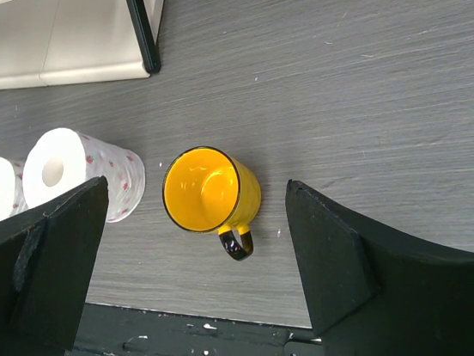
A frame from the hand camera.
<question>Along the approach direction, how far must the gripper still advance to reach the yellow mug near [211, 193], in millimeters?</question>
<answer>Roughly 141 millimeters</answer>
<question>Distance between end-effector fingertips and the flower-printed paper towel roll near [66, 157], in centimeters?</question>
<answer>Roughly 28.7 centimeters</answer>
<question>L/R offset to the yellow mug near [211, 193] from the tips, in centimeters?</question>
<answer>1.6 centimeters right</answer>
